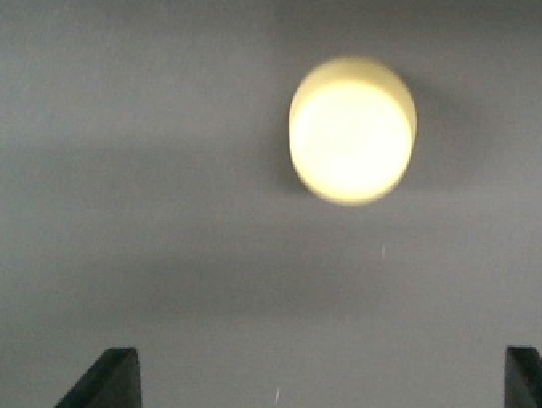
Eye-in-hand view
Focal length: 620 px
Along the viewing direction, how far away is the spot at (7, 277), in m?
0.423 meters
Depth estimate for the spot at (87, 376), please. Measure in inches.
5.6 inches
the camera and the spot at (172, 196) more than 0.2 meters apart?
yes
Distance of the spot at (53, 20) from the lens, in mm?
378 millimeters
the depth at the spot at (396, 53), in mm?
357 millimeters
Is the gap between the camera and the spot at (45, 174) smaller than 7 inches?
no
